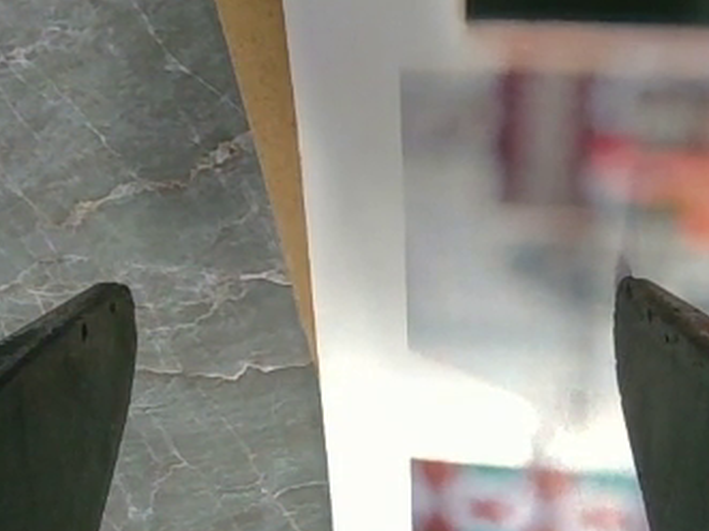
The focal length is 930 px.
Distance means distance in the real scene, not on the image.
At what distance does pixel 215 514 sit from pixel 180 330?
0.053m

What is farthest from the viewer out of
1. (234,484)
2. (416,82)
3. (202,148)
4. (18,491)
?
(234,484)

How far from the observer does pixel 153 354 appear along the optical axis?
0.188 m

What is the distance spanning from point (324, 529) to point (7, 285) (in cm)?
8.5

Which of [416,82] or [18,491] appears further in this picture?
[416,82]

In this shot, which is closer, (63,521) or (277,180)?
(63,521)

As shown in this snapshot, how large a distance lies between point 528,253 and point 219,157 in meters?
0.054

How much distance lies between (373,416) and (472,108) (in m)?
0.068

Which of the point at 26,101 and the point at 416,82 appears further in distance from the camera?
the point at 26,101

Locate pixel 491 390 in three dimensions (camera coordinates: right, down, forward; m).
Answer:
(0.025, 0.022, 0.168)

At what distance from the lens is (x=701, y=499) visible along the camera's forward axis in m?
0.109

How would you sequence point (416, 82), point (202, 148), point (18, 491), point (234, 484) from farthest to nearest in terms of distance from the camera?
point (234, 484) > point (202, 148) > point (416, 82) > point (18, 491)

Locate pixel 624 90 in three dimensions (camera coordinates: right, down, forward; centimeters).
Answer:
(3.9, -2.5, 12.9)

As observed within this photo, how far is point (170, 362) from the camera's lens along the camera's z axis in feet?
0.616

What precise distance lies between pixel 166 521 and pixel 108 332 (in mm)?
97

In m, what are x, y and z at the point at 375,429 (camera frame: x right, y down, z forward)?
(0.004, 0.031, 0.181)

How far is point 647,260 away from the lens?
14.5cm

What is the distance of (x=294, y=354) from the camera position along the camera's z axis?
179 mm

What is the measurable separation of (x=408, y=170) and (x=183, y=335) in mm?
63

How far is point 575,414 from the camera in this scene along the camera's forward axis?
0.167 metres

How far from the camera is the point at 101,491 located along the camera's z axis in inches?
5.30

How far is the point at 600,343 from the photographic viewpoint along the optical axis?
15.6cm

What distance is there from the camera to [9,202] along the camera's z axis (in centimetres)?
17.3
